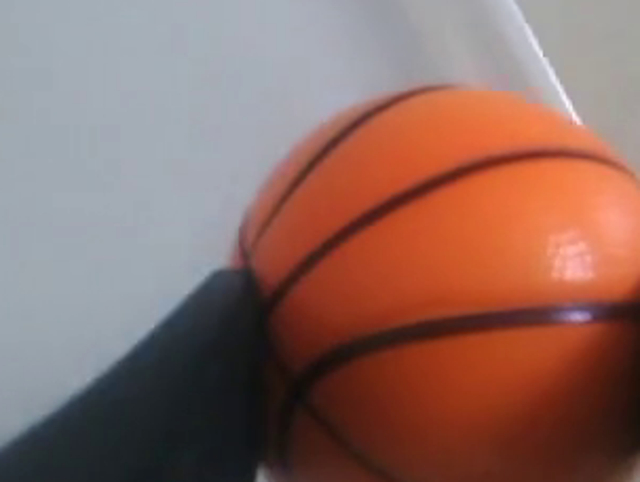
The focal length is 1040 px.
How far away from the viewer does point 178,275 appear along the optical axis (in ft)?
0.690

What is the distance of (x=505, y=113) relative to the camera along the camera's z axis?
0.390 feet

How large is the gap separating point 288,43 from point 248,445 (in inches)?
4.06

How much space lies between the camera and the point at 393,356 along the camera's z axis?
4.33 inches

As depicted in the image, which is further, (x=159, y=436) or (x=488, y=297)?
(x=488, y=297)

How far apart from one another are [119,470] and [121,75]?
13.9 cm

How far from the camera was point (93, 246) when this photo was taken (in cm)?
21.2

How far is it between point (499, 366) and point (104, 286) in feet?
0.396

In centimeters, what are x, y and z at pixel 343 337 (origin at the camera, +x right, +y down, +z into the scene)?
(0.3, 1.0, 11.2)

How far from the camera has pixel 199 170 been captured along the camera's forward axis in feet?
0.678

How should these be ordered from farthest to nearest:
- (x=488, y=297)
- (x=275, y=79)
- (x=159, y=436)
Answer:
(x=275, y=79) → (x=488, y=297) → (x=159, y=436)

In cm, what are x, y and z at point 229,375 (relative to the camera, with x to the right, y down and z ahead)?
(-0.8, 1.3, 10.5)

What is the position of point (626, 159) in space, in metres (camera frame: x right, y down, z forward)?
(0.058, -0.015, 0.194)

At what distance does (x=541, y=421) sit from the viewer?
0.363ft

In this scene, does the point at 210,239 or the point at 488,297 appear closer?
the point at 488,297

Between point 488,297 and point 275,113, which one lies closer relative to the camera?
point 488,297

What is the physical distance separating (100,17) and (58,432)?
0.135 m

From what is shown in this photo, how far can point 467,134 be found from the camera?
115 millimetres

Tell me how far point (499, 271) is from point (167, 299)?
11.4 cm

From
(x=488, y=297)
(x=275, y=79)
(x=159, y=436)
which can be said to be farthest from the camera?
(x=275, y=79)

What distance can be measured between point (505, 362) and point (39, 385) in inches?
5.18

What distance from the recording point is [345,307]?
11.2 cm

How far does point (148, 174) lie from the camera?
208mm
